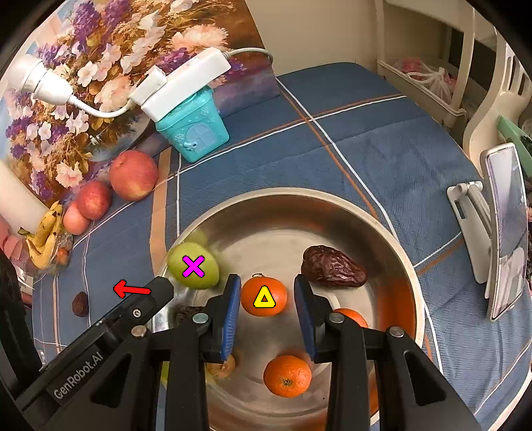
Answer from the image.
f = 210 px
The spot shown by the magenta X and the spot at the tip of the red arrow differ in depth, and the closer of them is the spot shown by the magenta X.
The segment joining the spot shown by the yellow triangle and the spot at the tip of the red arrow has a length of 225 mm.
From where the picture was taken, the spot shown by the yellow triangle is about 114 mm away.
